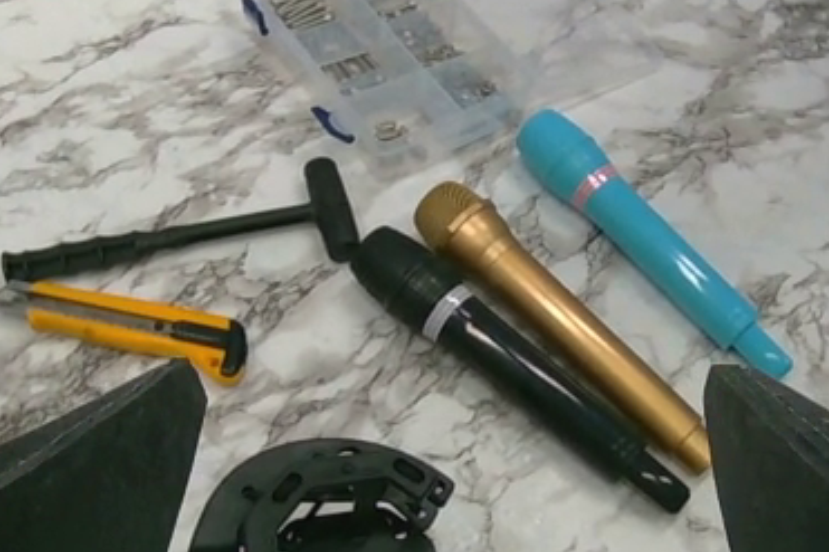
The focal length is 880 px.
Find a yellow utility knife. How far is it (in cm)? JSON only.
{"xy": [110, 320], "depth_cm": 48.6}
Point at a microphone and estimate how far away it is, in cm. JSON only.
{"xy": [561, 153], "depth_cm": 58.6}
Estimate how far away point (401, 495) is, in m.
0.302
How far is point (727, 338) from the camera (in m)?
0.546
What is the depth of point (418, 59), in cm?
65.4
